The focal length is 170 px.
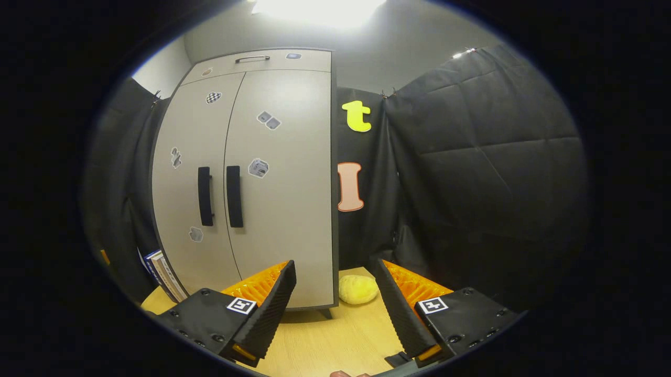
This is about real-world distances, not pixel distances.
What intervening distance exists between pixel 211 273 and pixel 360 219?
0.887 metres

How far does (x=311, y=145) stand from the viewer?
325 millimetres

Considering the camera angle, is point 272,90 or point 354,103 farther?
point 354,103

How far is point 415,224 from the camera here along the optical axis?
73.1 centimetres

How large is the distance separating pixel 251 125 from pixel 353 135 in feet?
2.490

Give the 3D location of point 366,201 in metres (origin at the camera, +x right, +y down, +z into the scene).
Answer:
(0.179, 0.061, 1.025)

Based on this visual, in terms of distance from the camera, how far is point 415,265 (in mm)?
698

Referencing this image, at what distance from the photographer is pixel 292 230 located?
0.328 meters

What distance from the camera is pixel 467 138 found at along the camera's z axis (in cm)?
42.6

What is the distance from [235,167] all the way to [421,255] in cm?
81.3

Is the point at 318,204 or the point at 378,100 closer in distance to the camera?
the point at 318,204

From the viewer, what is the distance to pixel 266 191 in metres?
0.302

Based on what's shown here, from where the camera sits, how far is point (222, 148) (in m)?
0.264

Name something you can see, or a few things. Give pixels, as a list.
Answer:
- slim handle (251, 57)

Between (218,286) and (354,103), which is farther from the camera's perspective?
(354,103)

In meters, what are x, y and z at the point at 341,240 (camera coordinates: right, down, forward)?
(0.027, 0.343, 1.031)

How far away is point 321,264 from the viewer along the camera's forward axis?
364 mm

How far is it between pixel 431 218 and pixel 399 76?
3.314ft
